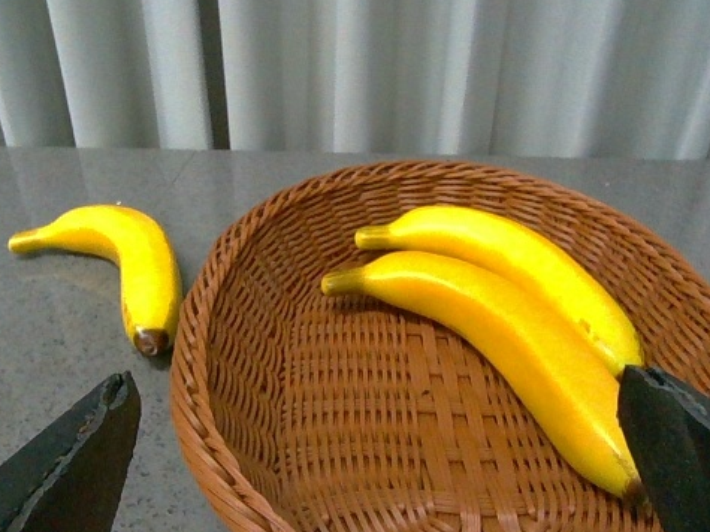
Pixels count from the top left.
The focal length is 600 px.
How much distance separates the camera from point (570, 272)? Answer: Approx. 34.3 centimetres
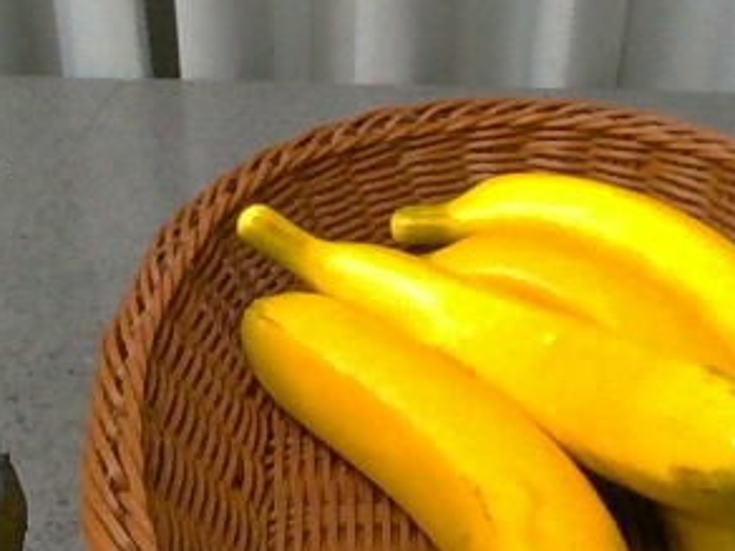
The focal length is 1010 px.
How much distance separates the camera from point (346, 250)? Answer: Approx. 34.3 centimetres
